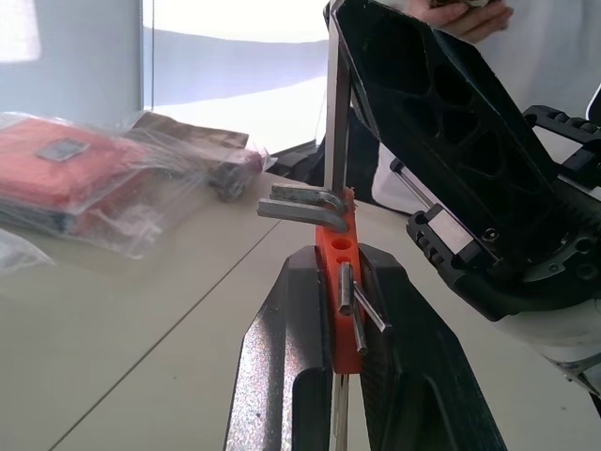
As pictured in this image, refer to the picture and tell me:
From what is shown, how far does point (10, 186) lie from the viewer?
39.8cm

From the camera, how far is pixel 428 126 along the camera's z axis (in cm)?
7.9

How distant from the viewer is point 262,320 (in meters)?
0.07

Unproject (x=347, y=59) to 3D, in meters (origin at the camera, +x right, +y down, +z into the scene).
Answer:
(0.010, -0.035, 0.078)

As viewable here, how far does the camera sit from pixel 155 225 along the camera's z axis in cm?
44.4

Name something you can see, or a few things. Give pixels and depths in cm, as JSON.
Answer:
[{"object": "hex key holder", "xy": [340, 292], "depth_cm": 7.7}]

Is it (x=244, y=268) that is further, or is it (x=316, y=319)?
(x=244, y=268)

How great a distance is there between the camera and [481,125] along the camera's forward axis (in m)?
0.08

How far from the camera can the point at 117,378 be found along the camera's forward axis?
0.28 m

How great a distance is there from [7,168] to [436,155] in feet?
1.62

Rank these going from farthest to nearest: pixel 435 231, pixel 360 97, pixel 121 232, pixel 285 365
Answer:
1. pixel 121 232
2. pixel 435 231
3. pixel 360 97
4. pixel 285 365

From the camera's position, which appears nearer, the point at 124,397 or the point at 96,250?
the point at 124,397

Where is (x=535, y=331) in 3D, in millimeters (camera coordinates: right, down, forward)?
(86, 38, 136)

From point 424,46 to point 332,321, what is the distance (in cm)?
5.8

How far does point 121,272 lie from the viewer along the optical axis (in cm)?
38.3

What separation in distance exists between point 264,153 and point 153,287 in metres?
0.40

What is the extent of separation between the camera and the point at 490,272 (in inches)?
4.52

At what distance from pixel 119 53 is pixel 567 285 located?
1.03 metres
